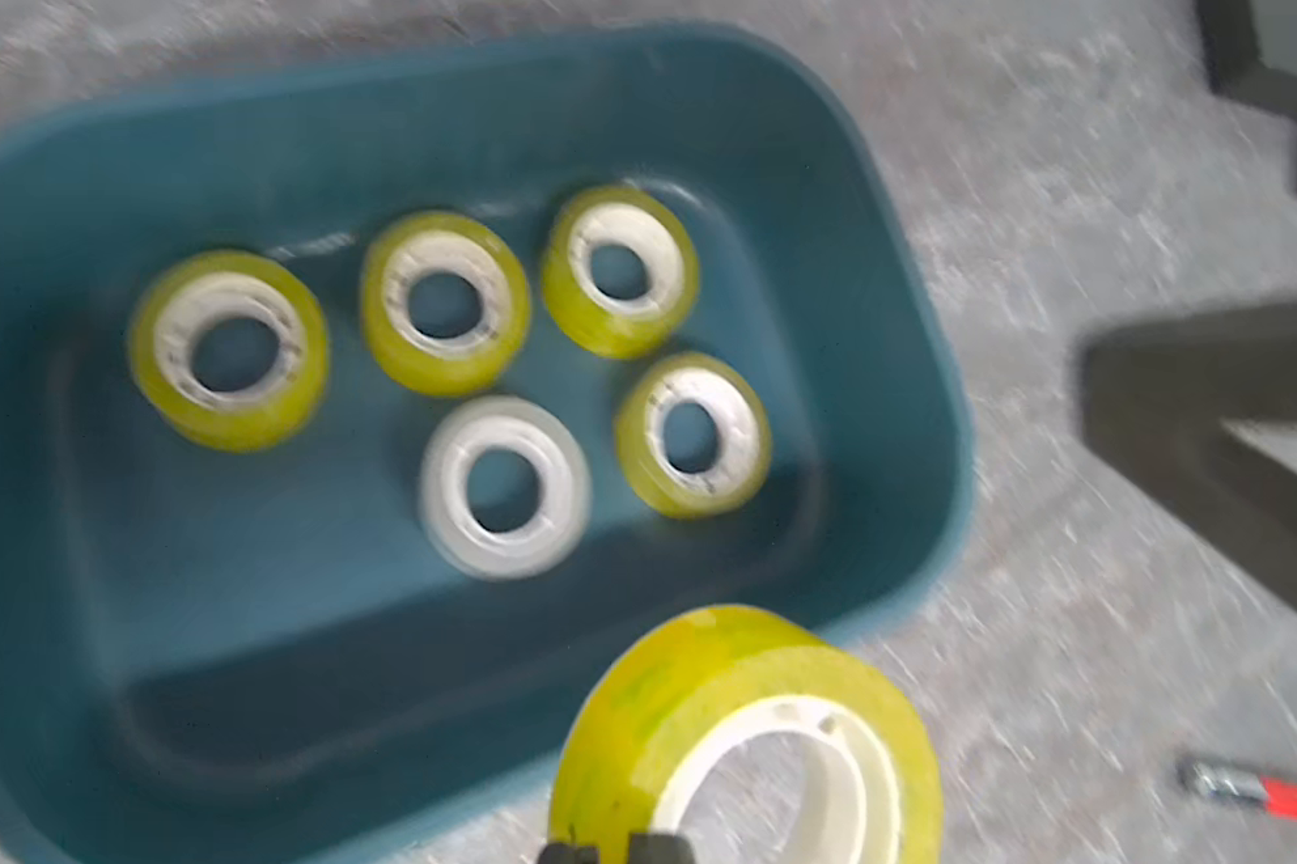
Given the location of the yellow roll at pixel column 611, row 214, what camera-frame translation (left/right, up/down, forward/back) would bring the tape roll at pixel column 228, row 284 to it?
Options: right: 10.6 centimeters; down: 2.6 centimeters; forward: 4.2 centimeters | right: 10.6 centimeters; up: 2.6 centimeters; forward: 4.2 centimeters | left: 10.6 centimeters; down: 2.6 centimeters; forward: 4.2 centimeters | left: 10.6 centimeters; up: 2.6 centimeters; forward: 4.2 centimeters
right: 10.6 centimeters; up: 2.6 centimeters; forward: 4.2 centimeters
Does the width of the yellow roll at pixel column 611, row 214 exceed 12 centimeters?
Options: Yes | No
No
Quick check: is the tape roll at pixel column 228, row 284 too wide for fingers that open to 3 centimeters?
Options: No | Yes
Yes
